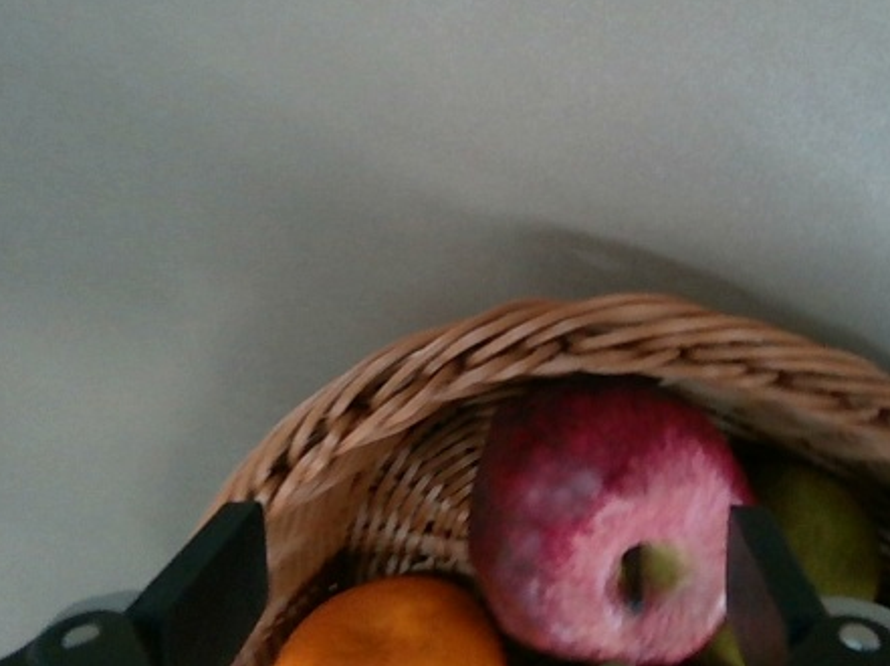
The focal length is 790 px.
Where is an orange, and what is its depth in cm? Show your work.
Pixel: (388, 658)
Edges: (279, 652), (503, 652)
Size in the image = 503 − 279 = 224 px
Real size ≈ 6.5 cm
Depth = focal length × real size / size in the image = 790 × 6.5 / 224 = 22.9 cm
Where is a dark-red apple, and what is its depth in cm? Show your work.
Pixel: (610, 519)
Edges: (572, 658), (638, 383)
Size in the image = √((638 − 572)² + (658 − 383)²) = 283 px
Real size ≈ 6.7 cm
Depth = focal length × real size / size in the image = 790 × 6.7 / 283 = 18.7 cm
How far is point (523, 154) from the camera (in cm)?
24.3
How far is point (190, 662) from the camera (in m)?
0.119
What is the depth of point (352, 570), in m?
0.262
